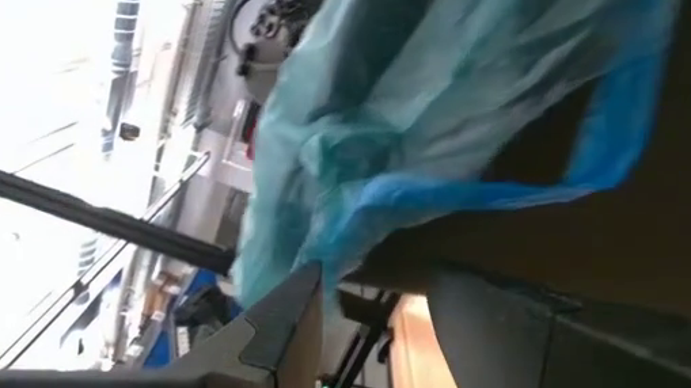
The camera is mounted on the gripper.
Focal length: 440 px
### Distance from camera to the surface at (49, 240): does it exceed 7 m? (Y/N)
N

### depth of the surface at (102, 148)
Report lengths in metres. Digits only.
4.066

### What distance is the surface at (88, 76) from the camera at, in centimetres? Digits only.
374.6

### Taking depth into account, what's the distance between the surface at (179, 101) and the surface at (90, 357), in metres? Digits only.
2.652

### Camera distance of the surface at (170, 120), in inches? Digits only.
179.2

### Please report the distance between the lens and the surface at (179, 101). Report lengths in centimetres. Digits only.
451.8

